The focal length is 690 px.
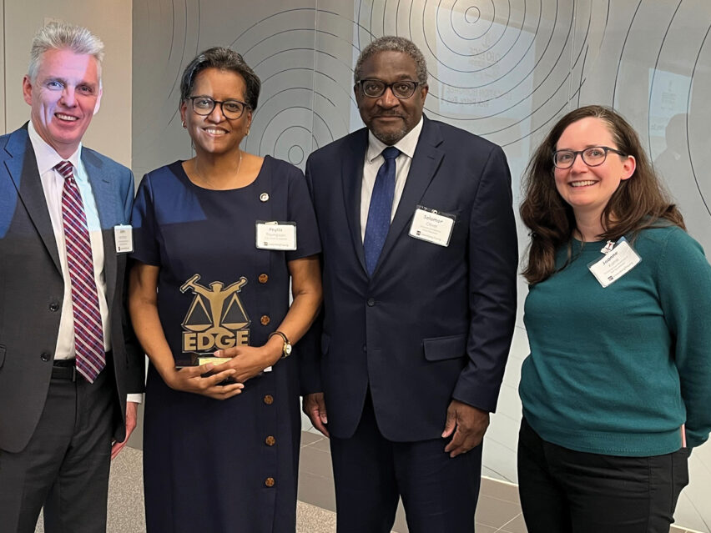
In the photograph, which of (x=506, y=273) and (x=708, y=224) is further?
(x=708, y=224)

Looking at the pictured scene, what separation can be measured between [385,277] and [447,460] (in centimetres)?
60

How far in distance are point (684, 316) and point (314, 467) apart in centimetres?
293

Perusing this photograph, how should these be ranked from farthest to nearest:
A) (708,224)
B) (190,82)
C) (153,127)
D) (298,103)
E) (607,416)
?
(153,127)
(298,103)
(708,224)
(190,82)
(607,416)

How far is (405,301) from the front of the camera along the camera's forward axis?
2.08 metres

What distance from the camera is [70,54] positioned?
6.38 feet

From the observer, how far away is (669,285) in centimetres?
171

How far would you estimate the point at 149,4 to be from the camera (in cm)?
558

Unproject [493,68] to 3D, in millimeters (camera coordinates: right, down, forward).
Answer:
(788, -1130, 3985)

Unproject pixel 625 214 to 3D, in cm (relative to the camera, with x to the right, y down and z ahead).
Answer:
(69, -13, 181)

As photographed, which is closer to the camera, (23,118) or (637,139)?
(637,139)

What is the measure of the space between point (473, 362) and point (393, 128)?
755 mm

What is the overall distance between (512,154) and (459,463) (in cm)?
230

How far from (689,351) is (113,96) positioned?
5053mm

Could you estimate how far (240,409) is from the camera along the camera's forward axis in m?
2.09

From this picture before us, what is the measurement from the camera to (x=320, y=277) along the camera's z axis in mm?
2247

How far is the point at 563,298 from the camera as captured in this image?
1.81 metres

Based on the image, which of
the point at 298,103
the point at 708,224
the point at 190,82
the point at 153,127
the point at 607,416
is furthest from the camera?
the point at 153,127

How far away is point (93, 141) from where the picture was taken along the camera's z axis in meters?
5.52

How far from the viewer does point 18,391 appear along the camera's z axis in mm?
1849

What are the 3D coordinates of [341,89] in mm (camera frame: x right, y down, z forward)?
(-92, -1174, 4586)

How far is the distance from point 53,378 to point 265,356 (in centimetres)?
60

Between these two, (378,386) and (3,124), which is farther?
(3,124)
